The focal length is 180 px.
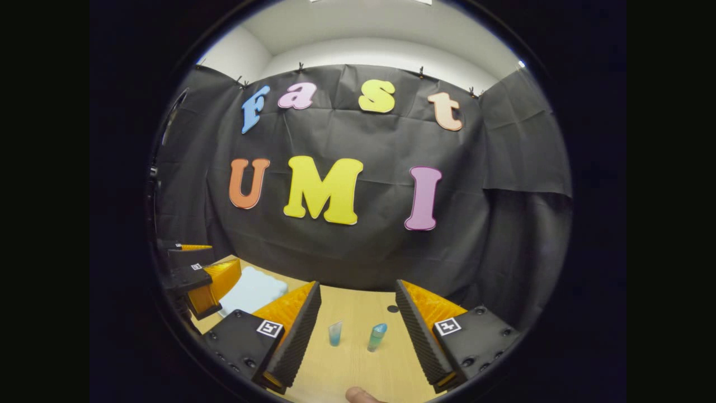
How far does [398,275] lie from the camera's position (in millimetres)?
784

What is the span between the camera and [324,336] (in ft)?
1.404

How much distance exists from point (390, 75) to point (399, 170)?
2.362 feet

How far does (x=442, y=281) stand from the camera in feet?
2.544

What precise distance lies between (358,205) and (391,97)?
702mm

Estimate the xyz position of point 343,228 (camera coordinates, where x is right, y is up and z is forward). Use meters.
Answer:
(-0.070, -0.119, 0.787)

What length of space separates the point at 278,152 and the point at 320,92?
472 millimetres

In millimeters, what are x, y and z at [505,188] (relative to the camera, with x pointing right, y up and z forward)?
(733, 90, 660)

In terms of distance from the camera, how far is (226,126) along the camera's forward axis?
34.76 inches

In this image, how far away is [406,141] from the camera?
793mm

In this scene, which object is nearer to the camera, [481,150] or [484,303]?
[484,303]

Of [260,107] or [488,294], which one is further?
[260,107]

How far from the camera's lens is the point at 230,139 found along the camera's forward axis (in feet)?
2.897

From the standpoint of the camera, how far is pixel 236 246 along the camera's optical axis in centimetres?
89.8

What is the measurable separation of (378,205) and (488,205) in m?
0.615

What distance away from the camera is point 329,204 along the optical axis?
79.9cm

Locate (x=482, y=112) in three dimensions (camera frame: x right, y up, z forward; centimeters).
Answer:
(82.6, 70.0, 81.3)

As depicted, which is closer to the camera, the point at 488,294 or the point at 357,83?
the point at 488,294

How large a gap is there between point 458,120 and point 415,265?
93.2 cm

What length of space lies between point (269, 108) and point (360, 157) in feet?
2.377

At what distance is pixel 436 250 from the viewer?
0.779m
